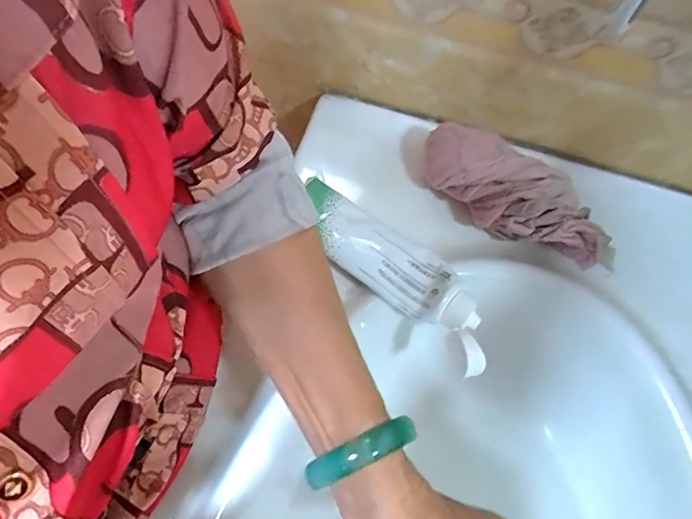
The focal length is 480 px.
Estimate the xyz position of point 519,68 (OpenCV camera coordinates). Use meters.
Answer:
(0.135, -0.148, 0.375)

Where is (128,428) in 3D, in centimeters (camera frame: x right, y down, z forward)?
(-9.6, 7.5, 21.4)

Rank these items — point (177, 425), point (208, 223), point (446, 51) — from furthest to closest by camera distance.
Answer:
point (446, 51) → point (177, 425) → point (208, 223)

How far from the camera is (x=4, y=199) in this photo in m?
0.13

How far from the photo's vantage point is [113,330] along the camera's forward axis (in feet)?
0.67

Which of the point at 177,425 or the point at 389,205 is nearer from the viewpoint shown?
the point at 177,425

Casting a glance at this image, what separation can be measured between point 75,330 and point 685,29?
38.7 centimetres

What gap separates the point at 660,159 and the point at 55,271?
1.500 feet

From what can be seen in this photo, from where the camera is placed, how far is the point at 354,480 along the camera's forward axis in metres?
0.24

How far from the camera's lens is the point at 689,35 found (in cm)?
31.3

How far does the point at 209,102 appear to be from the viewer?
0.23m

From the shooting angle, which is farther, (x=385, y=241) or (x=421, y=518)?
(x=385, y=241)

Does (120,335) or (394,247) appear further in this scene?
(394,247)

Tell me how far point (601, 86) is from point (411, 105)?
16.1 centimetres

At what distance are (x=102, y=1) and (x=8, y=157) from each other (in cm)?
5.9

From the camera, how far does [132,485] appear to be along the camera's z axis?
277 millimetres

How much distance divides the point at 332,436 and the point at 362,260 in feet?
0.51

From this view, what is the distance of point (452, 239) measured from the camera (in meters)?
0.40

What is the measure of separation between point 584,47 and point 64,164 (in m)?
0.35

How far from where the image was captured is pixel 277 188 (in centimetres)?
26.6

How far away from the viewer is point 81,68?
0.457 ft

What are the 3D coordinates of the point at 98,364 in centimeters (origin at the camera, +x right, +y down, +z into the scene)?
(-10.3, 4.4, 20.2)

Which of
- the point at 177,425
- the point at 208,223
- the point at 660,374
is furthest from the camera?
the point at 660,374
